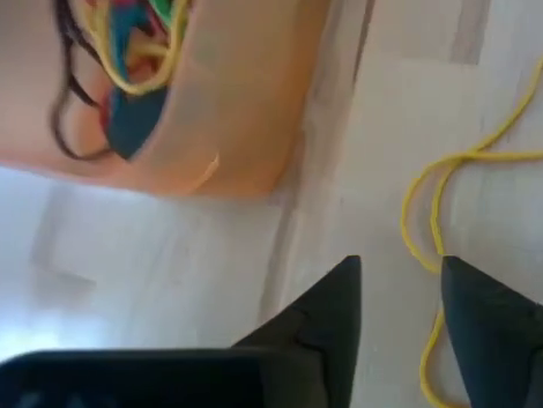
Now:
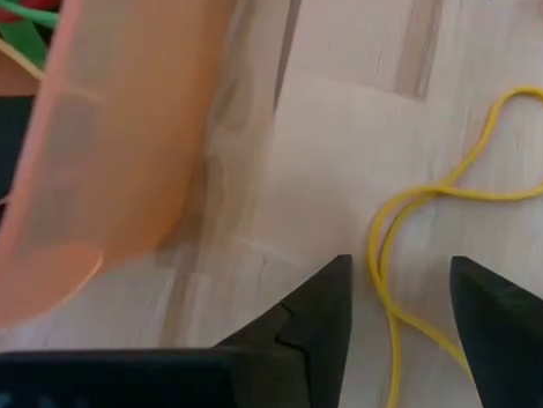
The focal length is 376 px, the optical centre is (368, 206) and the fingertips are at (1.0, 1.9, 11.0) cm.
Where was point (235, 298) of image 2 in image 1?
[322, 229]
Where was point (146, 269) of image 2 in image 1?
[261, 206]
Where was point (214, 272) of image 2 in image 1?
[308, 209]
